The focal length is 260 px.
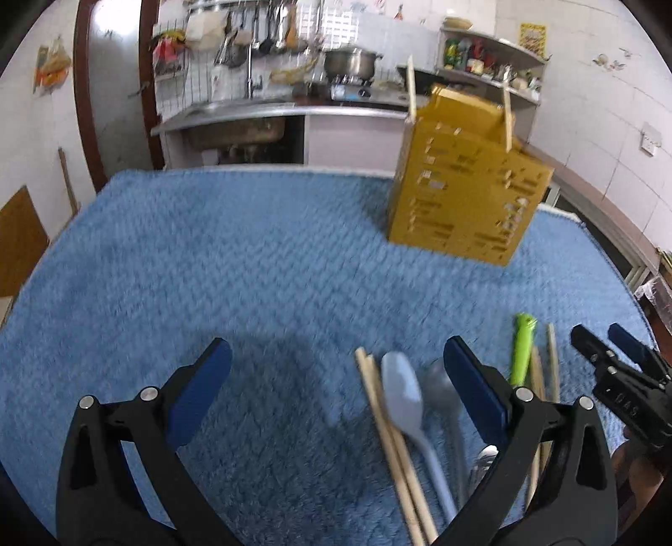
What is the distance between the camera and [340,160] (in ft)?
3.58

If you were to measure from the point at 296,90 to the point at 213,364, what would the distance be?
4.988 ft

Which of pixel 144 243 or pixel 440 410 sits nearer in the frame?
pixel 440 410

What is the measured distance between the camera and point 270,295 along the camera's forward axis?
0.675 feet

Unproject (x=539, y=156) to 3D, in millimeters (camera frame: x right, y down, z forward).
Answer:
(1062, -580, 942)

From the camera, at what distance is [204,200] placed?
30.5 cm

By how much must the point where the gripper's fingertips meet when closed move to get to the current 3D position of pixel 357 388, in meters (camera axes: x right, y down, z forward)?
(0.014, 0.044, 0.025)

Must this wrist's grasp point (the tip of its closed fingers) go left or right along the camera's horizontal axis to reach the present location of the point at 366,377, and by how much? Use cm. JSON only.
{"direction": "right", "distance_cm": 2.1}

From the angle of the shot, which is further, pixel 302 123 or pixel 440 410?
pixel 302 123

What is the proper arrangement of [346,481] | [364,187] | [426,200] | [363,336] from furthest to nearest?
[364,187] > [426,200] > [363,336] > [346,481]

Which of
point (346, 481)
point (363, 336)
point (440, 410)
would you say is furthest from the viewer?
point (363, 336)

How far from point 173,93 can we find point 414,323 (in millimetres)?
1646

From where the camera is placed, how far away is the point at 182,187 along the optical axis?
0.33 meters

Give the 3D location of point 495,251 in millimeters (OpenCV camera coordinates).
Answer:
(179, -18, 251)

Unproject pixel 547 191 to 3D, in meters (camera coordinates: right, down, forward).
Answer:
(0.892, -0.319, 0.784)

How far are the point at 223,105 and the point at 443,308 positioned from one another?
126.8 cm

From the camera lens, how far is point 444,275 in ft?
0.79

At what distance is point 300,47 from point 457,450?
160.0 cm

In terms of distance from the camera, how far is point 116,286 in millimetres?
190

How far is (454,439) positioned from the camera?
126 millimetres

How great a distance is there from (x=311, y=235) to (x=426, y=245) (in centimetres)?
12.1

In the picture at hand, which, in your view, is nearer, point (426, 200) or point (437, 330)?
point (437, 330)

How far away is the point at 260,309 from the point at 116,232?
0.25m

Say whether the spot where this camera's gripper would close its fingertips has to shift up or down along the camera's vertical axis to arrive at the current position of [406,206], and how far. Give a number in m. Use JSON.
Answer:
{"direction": "up", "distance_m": 0.094}

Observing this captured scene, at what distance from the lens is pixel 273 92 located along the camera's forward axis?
1169 mm

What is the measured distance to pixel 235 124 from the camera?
34.20 inches

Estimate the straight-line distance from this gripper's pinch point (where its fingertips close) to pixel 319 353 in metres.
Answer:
0.05
